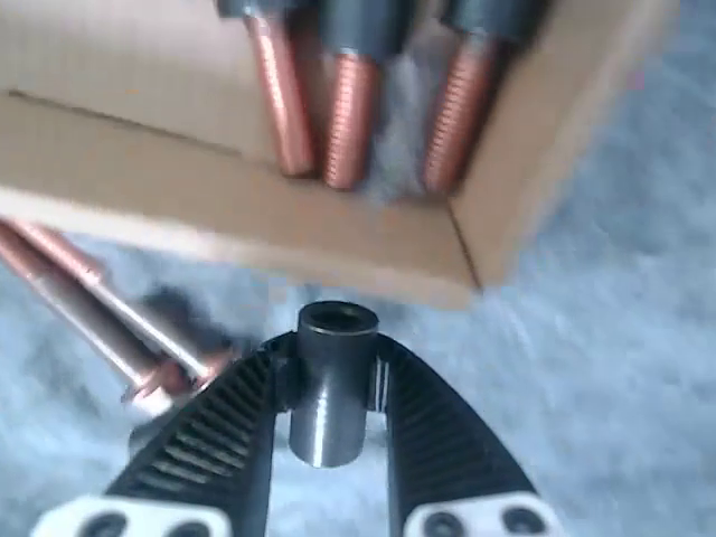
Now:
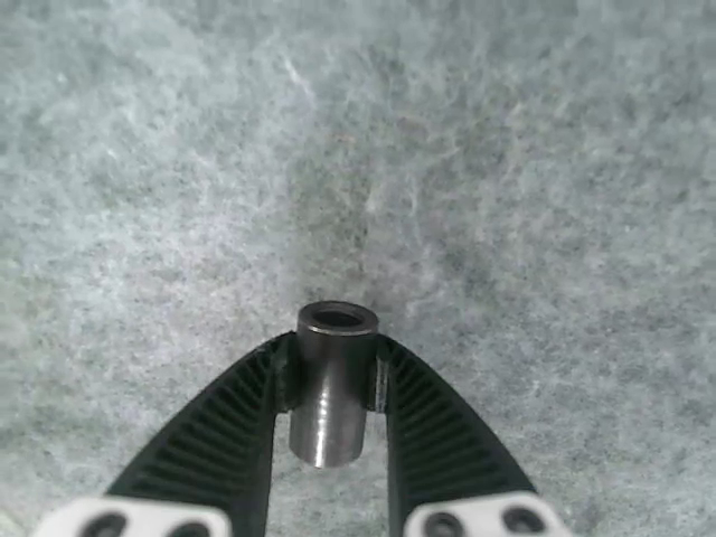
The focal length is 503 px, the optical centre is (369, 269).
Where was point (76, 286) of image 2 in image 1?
[598, 362]
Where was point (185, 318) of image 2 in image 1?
[654, 414]
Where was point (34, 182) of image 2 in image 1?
[645, 279]
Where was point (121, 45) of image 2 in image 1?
out of view
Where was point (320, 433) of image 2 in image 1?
moved
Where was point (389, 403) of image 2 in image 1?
on the gripper
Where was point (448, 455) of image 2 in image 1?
on the gripper
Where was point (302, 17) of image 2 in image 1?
out of view
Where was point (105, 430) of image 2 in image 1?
hidden
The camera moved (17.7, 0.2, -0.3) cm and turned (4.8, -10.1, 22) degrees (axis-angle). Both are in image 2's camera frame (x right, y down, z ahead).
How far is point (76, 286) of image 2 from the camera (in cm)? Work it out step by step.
In image 1: (598, 362)
Lens distortion: small
Without the rotation = (598, 362) rotated by (-4.8, 10.1, -22) degrees = (748, 295)
Disparity in x = 748 - 76 = 672 px
Pixels from centre = 748 - 369 = 379 px
Depth = (focal length × move right - pixels from centre × move ahead) / disparity = (503 × 17.7 - 379 × (-0.3)) / 672 = (8903.1 - (-113.7)) / 672 = 9016.8 / 672 = 13.4 cm
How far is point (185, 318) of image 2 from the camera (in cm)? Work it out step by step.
In image 1: (654, 414)
Lens distortion: small
Without the rotation = (654, 414) rotated by (-4.8, 10.1, -22) degrees = (842, 327)
Disparity in x = 842 - 185 = 657 px
Pixels from centre = 842 - 369 = 473 px
Depth = (focal length × move right - pixels from centre × move ahead) / disparity = (503 × 17.7 - 473 × (-0.3)) / 657 = (8903.1 - (-141.9)) / 657 = 9045 / 657 = 13.8 cm
